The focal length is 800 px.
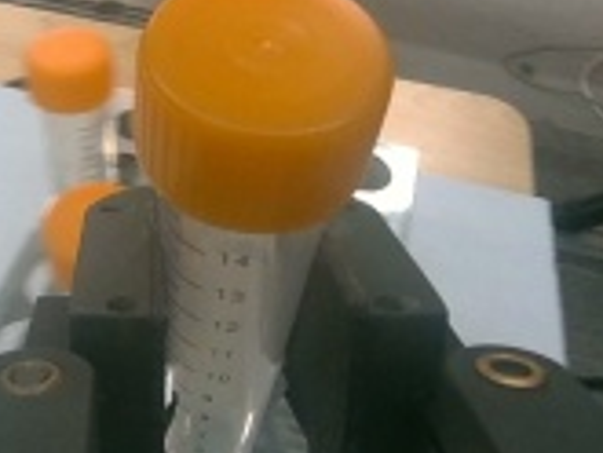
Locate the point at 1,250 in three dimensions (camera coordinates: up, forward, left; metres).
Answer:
(-0.009, 0.297, 0.117)

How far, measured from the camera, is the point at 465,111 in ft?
1.468

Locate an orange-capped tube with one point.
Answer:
[243, 242]

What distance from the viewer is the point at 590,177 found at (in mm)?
1550

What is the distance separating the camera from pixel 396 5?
1.886m

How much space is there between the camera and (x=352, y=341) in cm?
7.6

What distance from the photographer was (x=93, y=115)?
0.597 ft

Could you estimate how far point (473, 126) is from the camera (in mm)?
440

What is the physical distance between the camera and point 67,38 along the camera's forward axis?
0.594 ft

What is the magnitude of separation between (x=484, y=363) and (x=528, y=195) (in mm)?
342

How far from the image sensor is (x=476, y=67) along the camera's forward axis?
175.7 cm

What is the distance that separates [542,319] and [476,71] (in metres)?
1.492

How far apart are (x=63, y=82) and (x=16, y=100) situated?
0.204 metres

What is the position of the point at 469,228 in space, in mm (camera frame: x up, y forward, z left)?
(-1, 355, -69)
